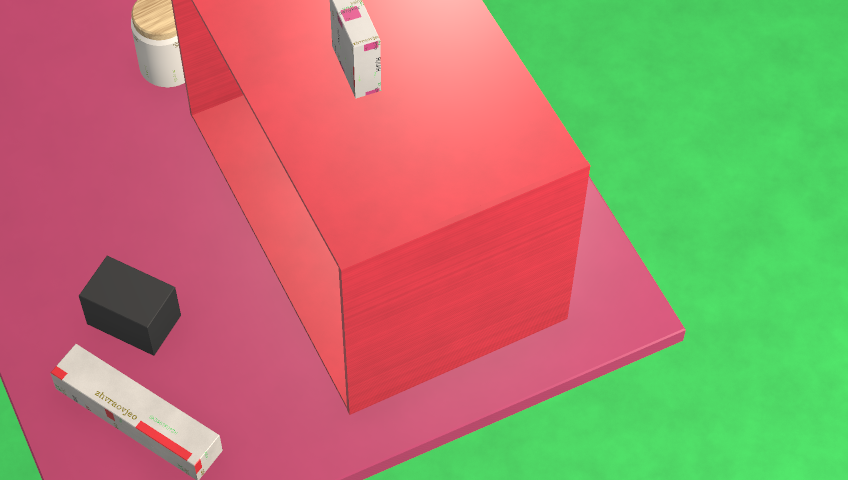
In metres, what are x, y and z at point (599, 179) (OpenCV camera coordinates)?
(0.284, -0.098, 3.039)

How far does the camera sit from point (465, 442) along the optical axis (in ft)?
9.163

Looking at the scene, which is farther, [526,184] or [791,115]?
[791,115]

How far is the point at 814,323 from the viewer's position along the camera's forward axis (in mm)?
2903

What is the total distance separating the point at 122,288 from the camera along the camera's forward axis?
6.989 ft

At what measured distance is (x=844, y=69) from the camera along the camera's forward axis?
315.8 cm

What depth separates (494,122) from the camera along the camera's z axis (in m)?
1.945

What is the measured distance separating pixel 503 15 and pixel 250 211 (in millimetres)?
1073

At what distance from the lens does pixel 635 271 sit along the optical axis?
2226mm

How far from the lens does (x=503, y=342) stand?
7.092 feet

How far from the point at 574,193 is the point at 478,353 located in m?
0.286

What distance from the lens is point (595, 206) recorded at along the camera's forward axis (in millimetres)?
2273

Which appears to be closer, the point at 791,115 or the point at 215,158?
the point at 215,158

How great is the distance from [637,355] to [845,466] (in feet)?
2.396

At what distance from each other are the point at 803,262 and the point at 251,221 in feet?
3.523

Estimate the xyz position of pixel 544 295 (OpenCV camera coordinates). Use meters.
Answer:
(0.135, 0.062, 2.113)

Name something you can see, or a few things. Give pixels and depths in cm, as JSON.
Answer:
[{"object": "jar", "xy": [157, 42], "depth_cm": 228.0}]

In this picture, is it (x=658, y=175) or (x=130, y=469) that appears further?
(x=658, y=175)
